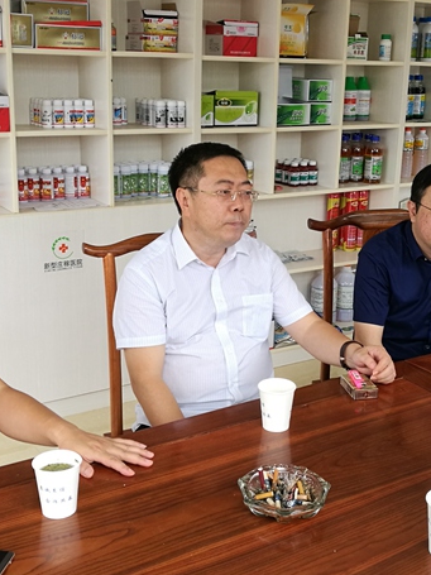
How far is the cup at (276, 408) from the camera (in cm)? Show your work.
Opposite edges: (276, 377), (276, 433)
Physical size ≈ 11.0 cm
Apparent size = 433 - 377 = 56 px
Focal length ≈ 790 px
Depth = focal length * physical size / apparent size = 790 * 11.0 / 56 = 155.2 cm
